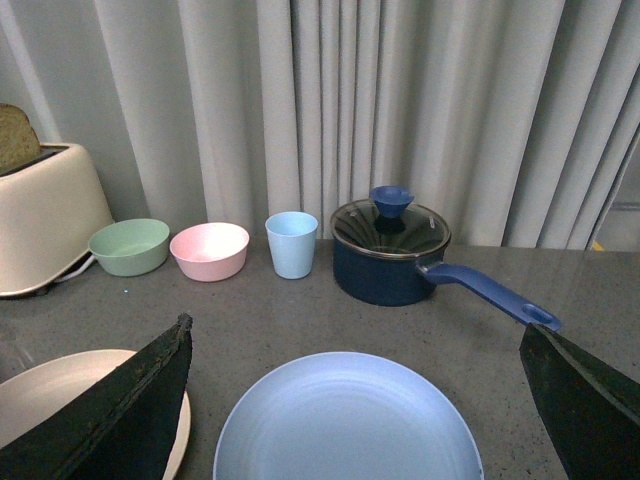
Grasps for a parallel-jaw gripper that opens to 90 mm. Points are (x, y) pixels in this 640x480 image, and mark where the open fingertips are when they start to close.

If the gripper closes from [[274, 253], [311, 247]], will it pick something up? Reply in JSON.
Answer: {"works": false, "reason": "too_narrow"}

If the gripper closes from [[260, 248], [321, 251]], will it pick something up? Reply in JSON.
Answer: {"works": true}

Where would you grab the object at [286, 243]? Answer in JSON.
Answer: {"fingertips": [[261, 250], [323, 249]]}

